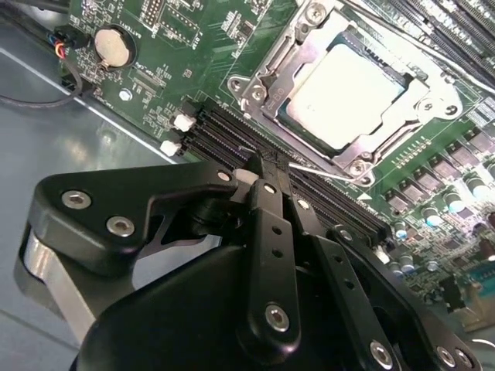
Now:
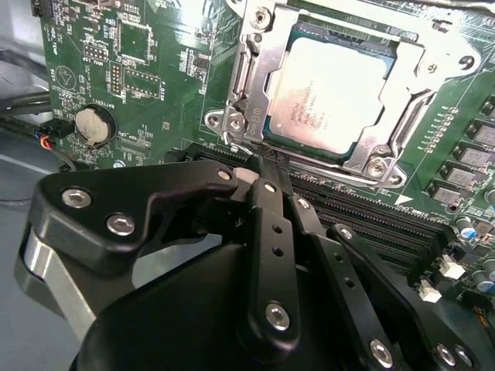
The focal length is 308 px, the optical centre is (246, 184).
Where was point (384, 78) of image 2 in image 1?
[392, 101]
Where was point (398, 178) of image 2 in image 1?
[368, 180]
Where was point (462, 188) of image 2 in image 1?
[409, 201]
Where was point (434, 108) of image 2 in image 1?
[415, 136]
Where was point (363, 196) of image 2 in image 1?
[336, 186]
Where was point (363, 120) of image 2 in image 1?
[362, 128]
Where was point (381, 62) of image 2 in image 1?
[395, 87]
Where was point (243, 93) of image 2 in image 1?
[274, 72]
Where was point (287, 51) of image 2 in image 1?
[326, 51]
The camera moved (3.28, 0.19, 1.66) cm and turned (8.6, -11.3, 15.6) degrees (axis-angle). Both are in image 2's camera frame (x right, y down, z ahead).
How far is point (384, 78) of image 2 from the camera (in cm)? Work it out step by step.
In image 1: (392, 101)
Lens distortion: small
Without the rotation = (392, 101) rotated by (-8.6, 11.3, -15.6) degrees = (441, 95)
Parallax in x = 441 - 384 = 57 px
Pixels from centre = 441 - 246 = 195 px
Depth = (focal length * move right - pixels from centre * move ahead) / parallax = (308 * 3.28 - 195 * 1.66) / 57 = (1010.24 - 323.7) / 57 = 686.54 / 57 = 12.0 cm
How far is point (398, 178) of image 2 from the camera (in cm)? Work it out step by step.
In image 1: (368, 180)
Lens distortion: small
Without the rotation = (368, 180) rotated by (-8.6, 11.3, -15.6) degrees = (445, 183)
Parallax in x = 445 - 398 = 47 px
Pixels from centre = 445 - 246 = 199 px
Depth = (focal length * move right - pixels from centre * move ahead) / parallax = (308 * 3.28 - 199 * 1.66) / 47 = (1010.24 - 330.34) / 47 = 679.9 / 47 = 14.5 cm
